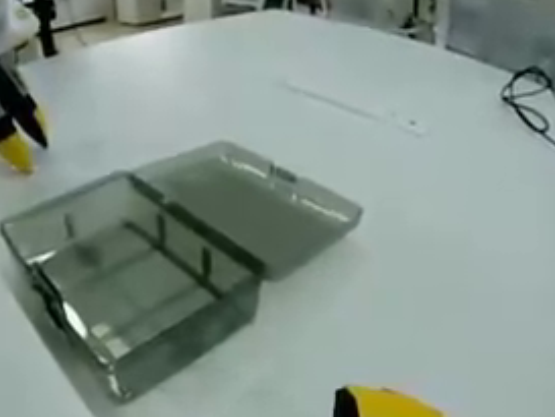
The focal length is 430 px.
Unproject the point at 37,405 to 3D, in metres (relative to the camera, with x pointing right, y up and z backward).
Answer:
(-0.130, -0.118, -0.201)

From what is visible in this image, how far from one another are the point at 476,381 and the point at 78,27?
525.7 centimetres

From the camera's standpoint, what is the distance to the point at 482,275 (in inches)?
13.32

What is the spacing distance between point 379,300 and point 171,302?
0.15m

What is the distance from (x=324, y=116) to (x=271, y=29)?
1.908 feet

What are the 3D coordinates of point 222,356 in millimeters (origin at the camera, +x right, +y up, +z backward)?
(-30, -92, -255)

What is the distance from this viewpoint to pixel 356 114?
1.950 feet

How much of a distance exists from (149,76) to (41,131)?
294 mm

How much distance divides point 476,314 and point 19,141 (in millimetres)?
450

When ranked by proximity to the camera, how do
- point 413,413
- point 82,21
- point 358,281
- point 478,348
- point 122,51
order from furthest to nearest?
1. point 82,21
2. point 122,51
3. point 358,281
4. point 478,348
5. point 413,413

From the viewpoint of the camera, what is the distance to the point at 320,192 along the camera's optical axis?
36.5cm

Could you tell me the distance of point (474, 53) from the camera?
1604 millimetres

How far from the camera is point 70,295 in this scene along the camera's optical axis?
0.901 ft

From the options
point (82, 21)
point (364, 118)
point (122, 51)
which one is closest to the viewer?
point (364, 118)

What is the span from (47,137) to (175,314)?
1.114ft

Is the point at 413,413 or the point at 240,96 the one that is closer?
the point at 413,413

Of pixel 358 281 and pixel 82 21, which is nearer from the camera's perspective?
pixel 358 281

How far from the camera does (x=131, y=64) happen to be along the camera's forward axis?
74.8 cm

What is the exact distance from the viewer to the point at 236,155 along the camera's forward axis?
40.8cm

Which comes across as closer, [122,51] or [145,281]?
[145,281]

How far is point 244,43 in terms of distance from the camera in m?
0.90

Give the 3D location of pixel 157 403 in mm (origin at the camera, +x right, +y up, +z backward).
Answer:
(-62, -112, -221)

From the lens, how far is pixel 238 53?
2.715ft
